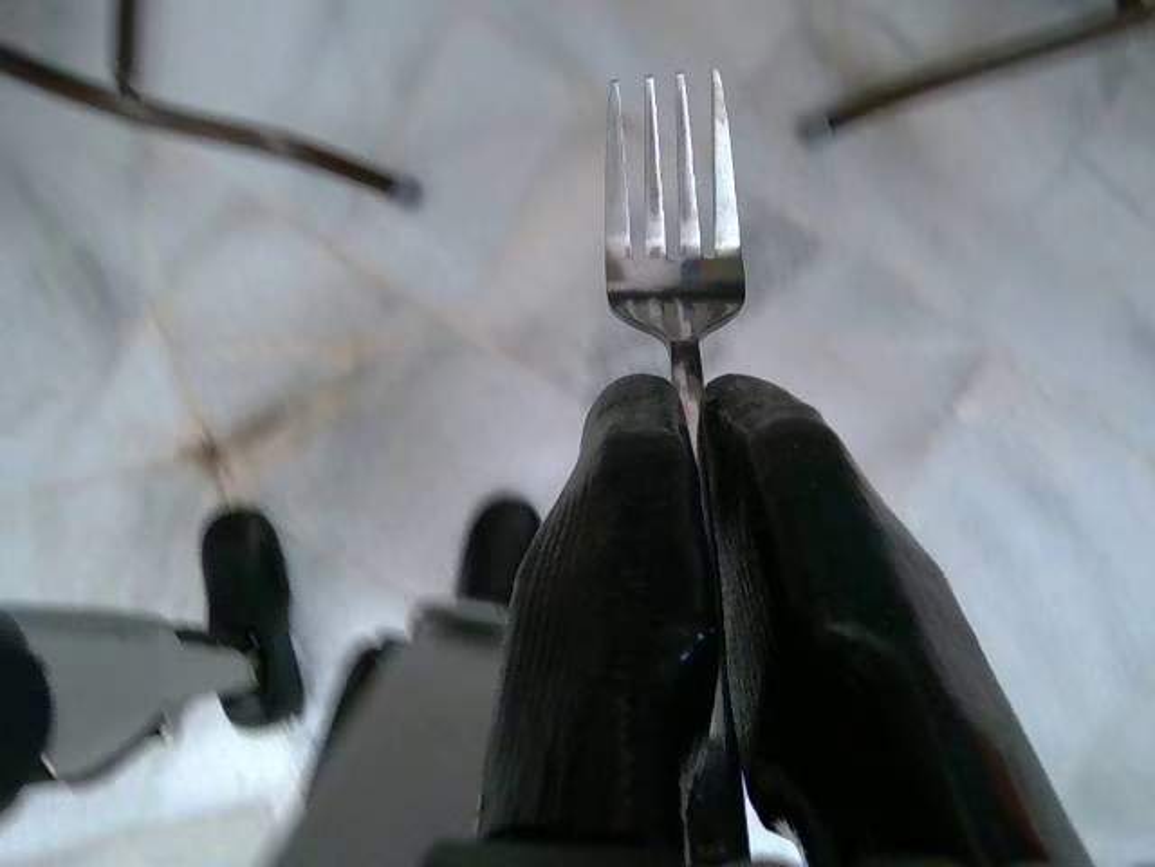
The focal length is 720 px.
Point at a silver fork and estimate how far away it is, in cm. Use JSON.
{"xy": [679, 297], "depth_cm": 11.2}
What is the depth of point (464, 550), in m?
0.659
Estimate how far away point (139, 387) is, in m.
0.677
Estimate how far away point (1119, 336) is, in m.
0.681
